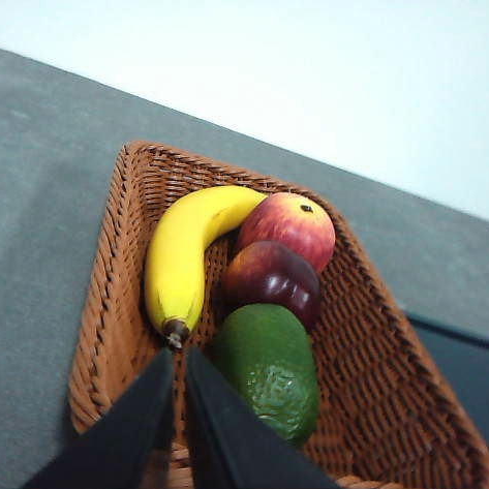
Input: Is your hand currently to the right of the brown woven wicker basket at 108,271? Reply YES or NO.
Output: YES
Input: left or right: which way does the yellow curved banana go to reach the dull dark-green rounded avocado?
Output: right
Input: On the image's horizontal axis, does the dark purple-maroon fruit at 275,282 fall left or right of the brown woven wicker basket at 108,271?
Output: right
Input: Is the red-orange apple at a larger or smaller distance from the camera than the dull dark-green rounded avocado? Say farther or closer.
Output: farther
Input: Should the gripper translate right or left in the image frame to increase separation from the red-orange apple?
Output: left
Input: Which direction on screen, down or up, brings the dull dark-green rounded avocado to the yellow curved banana?
Output: up
